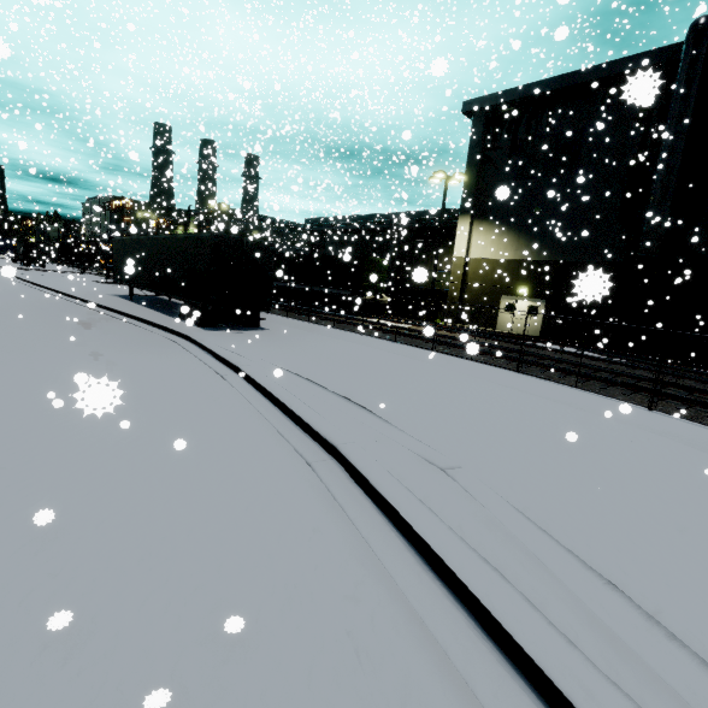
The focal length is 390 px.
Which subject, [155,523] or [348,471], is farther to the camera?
[348,471]

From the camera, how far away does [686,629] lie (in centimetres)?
300

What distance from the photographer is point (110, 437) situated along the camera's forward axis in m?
5.78

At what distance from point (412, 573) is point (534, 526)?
1.46 m

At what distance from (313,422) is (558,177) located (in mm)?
25566

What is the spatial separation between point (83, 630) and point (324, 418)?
14.0 feet

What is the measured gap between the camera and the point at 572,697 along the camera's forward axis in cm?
238

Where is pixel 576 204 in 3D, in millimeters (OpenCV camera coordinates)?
(13668, -9227, 23752)

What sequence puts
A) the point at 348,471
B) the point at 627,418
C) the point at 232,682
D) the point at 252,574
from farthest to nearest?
the point at 627,418 → the point at 348,471 → the point at 252,574 → the point at 232,682

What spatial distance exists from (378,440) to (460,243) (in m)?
25.7

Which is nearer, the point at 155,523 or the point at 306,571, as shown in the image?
the point at 306,571

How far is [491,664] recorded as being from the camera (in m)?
2.78

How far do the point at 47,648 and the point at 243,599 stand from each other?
1.30 m

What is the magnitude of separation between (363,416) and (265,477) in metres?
2.29

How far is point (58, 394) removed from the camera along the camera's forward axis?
736cm

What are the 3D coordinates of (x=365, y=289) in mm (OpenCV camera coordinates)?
(771, -4385, 26213)

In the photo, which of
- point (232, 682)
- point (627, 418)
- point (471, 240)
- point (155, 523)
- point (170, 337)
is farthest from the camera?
point (471, 240)

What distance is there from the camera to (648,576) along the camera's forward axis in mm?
3546

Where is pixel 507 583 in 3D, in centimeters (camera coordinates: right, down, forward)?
(129, 193, 326)

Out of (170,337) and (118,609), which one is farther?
(170,337)

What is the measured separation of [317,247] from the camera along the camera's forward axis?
55.8 metres

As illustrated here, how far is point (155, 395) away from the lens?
7.82 meters

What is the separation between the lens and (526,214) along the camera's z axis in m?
25.8
